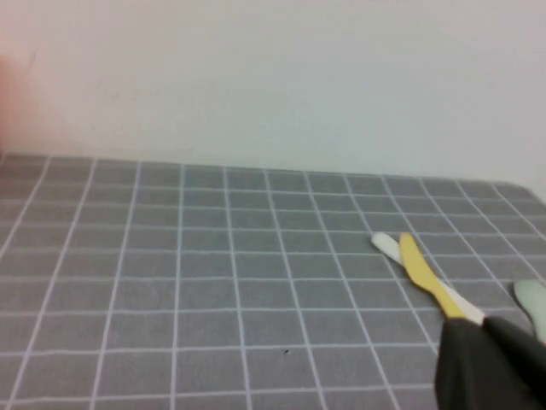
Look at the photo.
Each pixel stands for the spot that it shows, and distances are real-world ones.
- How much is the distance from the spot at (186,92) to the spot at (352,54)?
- 0.191 m.
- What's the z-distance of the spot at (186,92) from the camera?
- 0.587 m.
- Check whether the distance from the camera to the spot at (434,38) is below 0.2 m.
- No.
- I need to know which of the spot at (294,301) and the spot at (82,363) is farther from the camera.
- The spot at (294,301).
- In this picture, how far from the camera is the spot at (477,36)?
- 0.575 m.
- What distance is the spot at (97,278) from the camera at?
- 0.437 m.
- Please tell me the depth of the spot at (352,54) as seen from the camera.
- 0.576 m.
